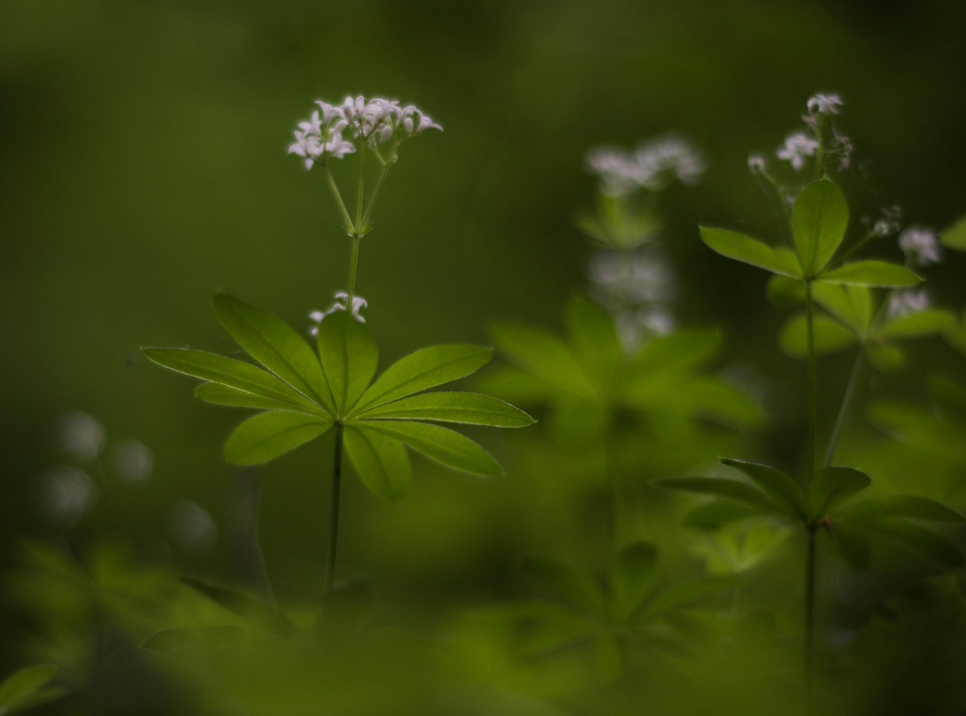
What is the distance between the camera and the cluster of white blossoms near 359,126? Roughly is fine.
14 centimeters
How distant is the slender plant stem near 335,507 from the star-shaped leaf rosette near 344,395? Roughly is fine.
2 centimeters
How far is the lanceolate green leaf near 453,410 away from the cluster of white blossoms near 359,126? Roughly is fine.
6 centimeters
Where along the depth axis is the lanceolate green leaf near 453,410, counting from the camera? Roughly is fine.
14 centimeters
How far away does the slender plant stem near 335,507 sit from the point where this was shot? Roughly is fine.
13 centimeters
